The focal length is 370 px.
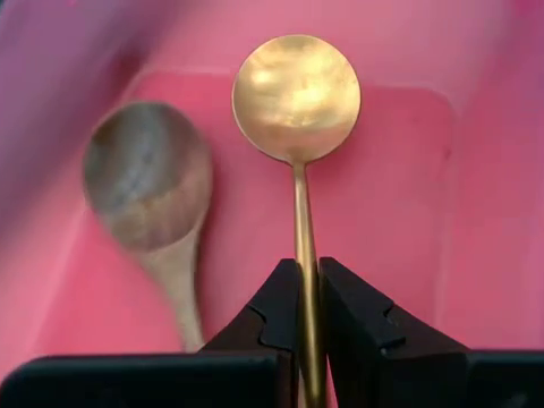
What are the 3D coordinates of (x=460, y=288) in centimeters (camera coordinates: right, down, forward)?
(6.6, 3.0, 12.7)

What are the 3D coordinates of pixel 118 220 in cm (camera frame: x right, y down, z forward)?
(-6.5, 0.7, 15.4)

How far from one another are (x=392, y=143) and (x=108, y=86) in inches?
5.67

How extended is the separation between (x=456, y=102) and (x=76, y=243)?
0.589 feet

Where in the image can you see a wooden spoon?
(149, 186)

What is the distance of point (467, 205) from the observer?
0.435ft

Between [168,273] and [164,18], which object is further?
[164,18]

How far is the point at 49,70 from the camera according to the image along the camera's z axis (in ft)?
0.523

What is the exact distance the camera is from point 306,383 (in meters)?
0.082

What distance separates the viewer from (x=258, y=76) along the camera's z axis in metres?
0.132

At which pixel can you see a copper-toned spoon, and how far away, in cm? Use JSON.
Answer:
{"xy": [296, 96], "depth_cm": 13.0}

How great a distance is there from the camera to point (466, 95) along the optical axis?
14.9 centimetres

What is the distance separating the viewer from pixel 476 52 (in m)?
0.152

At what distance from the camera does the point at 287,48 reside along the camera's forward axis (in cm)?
13.3

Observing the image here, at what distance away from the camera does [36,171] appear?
0.168 metres

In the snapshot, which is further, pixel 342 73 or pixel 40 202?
pixel 40 202

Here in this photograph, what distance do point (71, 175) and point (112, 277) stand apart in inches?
2.21

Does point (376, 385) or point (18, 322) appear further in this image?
point (18, 322)

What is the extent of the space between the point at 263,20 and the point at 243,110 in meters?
0.063
